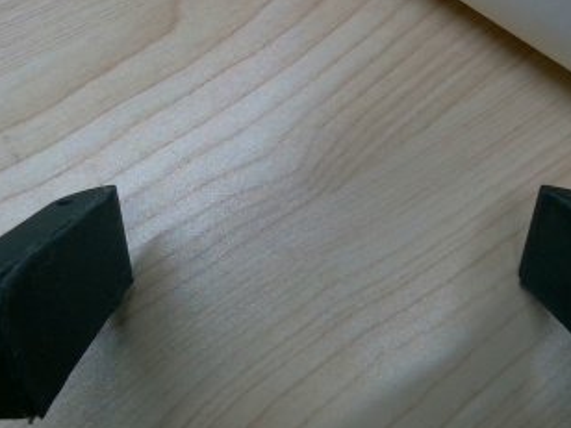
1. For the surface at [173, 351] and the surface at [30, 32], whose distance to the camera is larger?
The surface at [30, 32].
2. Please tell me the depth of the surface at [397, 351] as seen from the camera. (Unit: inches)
3.8 inches.
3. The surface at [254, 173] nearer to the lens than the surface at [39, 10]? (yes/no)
Yes.
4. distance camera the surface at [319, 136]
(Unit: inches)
4.7 inches.
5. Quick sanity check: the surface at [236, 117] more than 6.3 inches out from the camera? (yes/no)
No.
